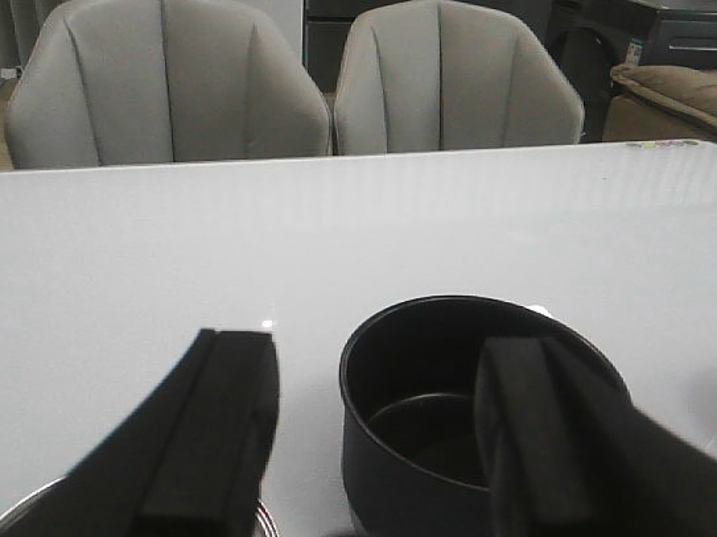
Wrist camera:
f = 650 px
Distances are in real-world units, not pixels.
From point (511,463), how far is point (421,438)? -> 373 mm
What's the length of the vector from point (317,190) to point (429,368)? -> 390 mm
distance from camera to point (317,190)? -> 812 mm
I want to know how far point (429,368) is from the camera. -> 477 mm
